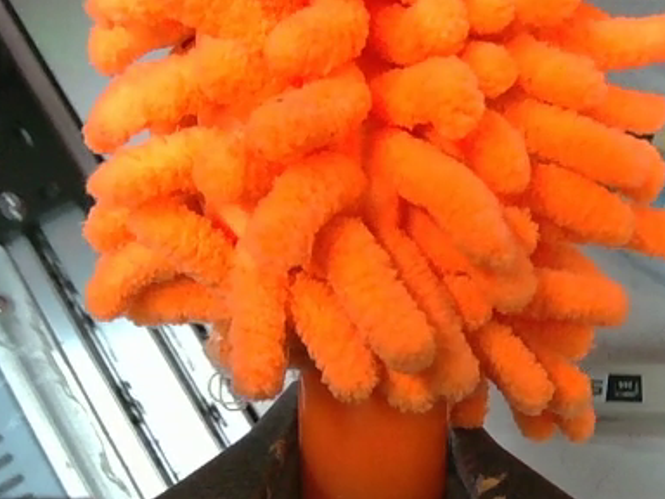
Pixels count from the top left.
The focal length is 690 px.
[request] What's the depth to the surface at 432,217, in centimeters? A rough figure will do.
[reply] Estimated at 9 centimeters.
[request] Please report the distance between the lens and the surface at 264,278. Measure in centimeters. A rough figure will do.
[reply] Roughly 9 centimeters.
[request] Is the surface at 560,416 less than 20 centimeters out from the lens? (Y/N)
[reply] Y
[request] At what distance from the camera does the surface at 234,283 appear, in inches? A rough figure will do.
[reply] Approximately 4 inches.
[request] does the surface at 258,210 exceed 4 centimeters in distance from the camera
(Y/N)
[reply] Y
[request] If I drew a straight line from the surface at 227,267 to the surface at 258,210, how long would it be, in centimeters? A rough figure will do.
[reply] That's roughly 1 centimeter.
